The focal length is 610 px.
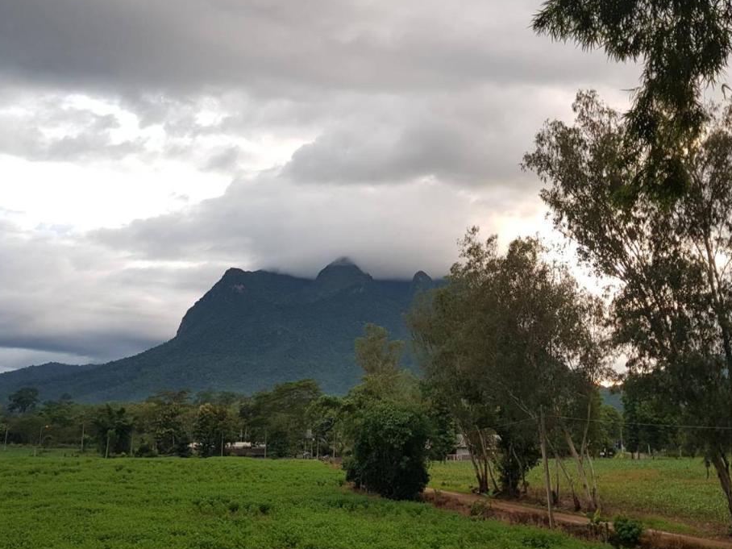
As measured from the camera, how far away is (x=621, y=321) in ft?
77.4

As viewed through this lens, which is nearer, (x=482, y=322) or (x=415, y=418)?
(x=482, y=322)

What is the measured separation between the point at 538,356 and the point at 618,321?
3.46 meters

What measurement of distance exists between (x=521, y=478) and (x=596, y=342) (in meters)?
12.7

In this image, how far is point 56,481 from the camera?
33.8 m

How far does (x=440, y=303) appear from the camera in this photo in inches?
1404

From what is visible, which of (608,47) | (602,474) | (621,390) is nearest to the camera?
(608,47)

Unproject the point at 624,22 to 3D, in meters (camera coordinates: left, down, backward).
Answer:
(-4.00, -3.89, -9.47)

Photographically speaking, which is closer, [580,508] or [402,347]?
[580,508]

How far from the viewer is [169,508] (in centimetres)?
2494

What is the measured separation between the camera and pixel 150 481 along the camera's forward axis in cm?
3544

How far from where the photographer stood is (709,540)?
2055 centimetres

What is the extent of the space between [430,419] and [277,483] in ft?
33.4

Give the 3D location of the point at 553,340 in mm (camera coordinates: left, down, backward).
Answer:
(-7860, 2780, -25565)

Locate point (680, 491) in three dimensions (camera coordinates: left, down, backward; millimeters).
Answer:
(-19191, 13230, -37181)

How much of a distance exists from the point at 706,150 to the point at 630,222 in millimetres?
3563

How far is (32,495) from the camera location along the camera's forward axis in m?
28.2

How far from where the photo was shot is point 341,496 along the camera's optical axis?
98.9 feet

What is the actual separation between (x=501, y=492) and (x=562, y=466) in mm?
7292

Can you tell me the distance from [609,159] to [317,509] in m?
17.9

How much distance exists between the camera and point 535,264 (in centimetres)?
2612

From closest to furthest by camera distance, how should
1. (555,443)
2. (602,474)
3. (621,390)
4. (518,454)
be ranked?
(621,390) < (555,443) < (518,454) < (602,474)

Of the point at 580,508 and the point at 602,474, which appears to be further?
the point at 602,474
